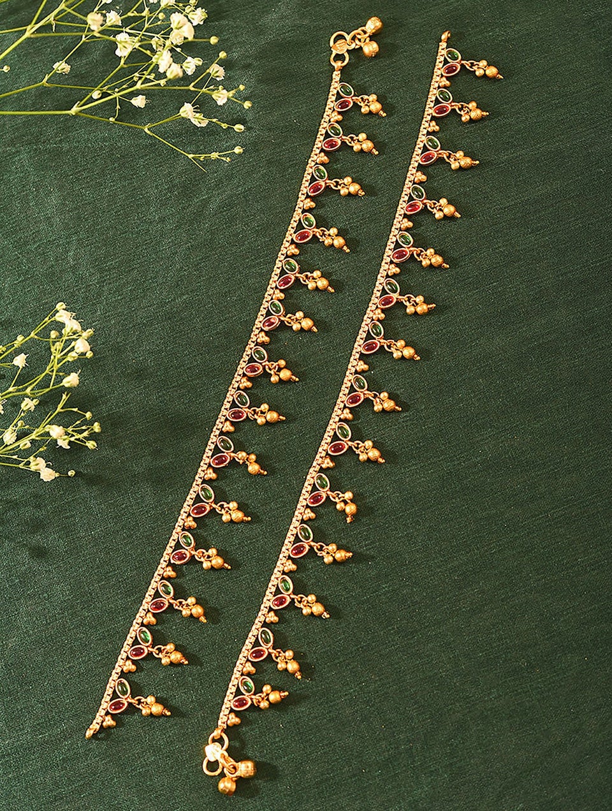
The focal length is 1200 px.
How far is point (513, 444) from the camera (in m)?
0.395
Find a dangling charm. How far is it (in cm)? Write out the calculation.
Position in the image: (231, 456)
Opposite edges: (212, 456), (266, 471)
Span in the image = √((266 - 212)² + (471 - 456)²) = 56 px
True span ≈ 1.9 cm
Distance from the camera = focal length × true span / span in the image = 1200 × 1.9 / 56 = 40.7 cm
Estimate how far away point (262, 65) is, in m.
0.432
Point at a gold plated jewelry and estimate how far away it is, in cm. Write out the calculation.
Position in the image: (339, 421)
Opposite edges: (225, 790), (447, 35)
Span in the image = √((447 - 225)² + (790 - 35)²) = 787 px
True span ≈ 26.2 cm
Distance from the camera = focal length × true span / span in the image = 1200 × 26.2 / 787 = 39.9 cm
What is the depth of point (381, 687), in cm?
38.1
